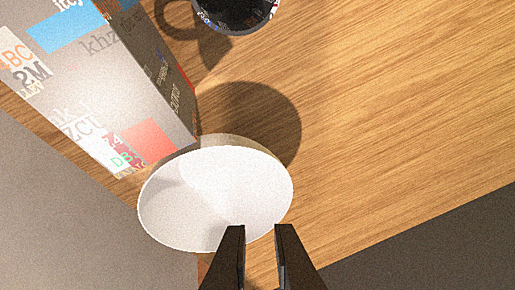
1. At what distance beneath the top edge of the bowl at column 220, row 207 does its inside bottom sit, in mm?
About 93mm
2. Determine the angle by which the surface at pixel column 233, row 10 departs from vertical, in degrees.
About 90°
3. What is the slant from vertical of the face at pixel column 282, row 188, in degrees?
About 17°
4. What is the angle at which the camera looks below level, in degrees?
About 52°
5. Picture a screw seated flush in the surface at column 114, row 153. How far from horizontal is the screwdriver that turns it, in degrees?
About 90°
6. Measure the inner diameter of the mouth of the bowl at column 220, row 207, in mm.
About 216mm
